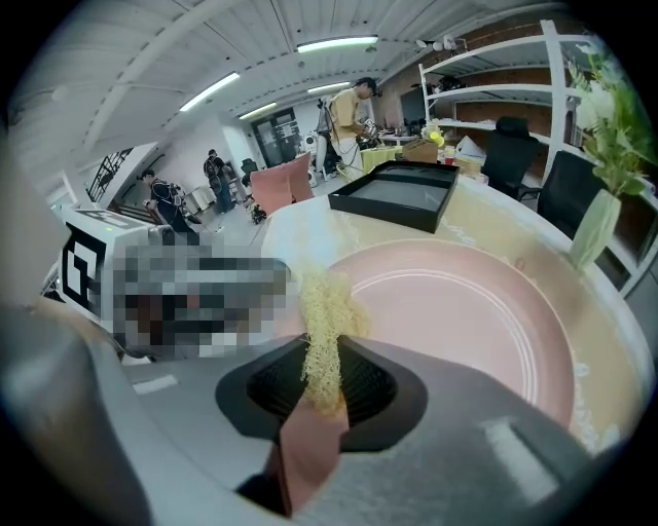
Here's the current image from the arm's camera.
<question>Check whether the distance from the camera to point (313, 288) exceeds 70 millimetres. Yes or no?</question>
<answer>Yes</answer>
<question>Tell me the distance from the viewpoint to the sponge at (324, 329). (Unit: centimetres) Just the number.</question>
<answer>10.8</answer>
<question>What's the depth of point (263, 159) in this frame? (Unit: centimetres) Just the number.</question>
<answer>459.4</answer>
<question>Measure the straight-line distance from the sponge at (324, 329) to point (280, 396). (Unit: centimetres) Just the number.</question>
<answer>5.3</answer>
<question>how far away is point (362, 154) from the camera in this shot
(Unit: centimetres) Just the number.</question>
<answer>153.2</answer>
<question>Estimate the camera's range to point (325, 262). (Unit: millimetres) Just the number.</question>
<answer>217</answer>
